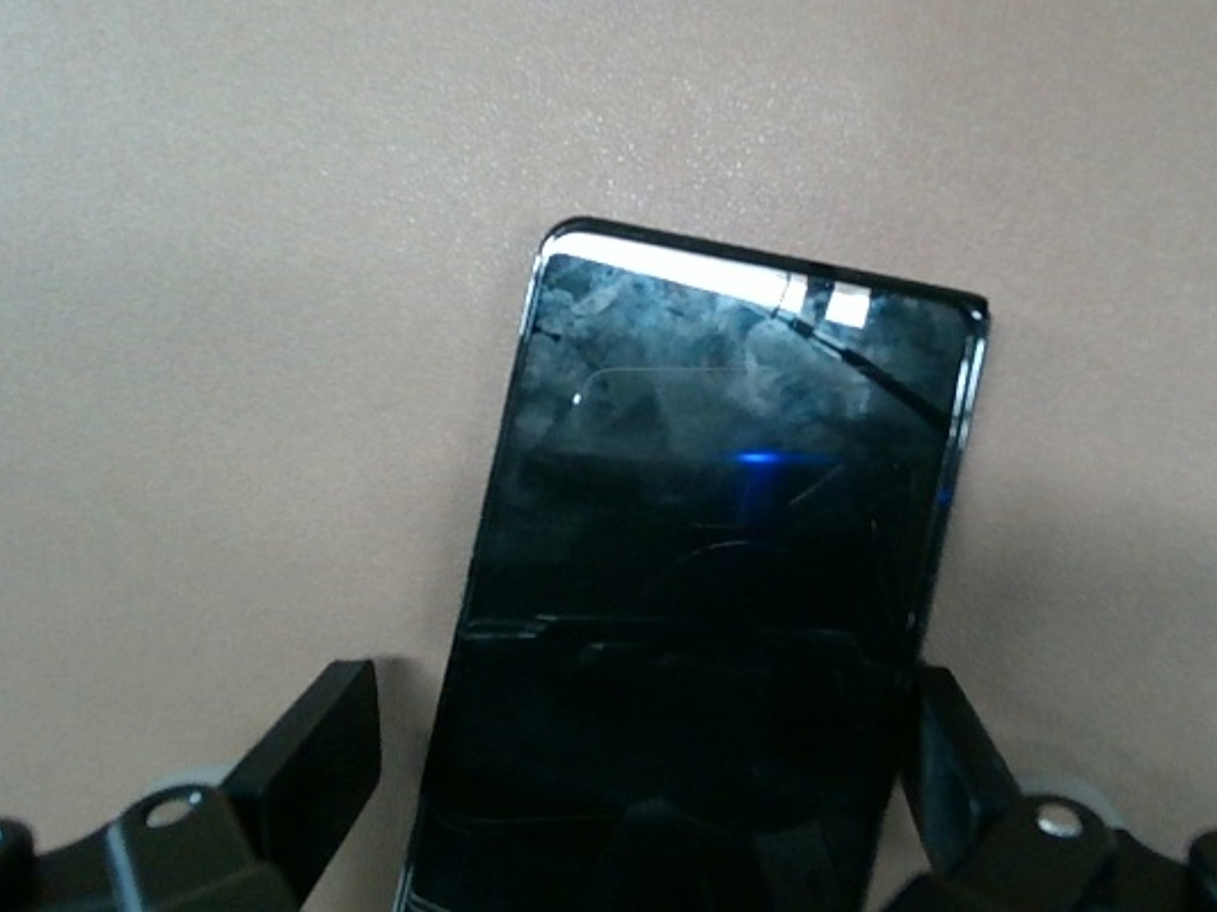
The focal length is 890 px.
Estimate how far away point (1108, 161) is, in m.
0.14
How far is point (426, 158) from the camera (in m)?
0.15
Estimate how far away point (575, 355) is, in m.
0.14
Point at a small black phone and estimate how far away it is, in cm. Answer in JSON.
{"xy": [737, 421], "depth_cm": 13.7}
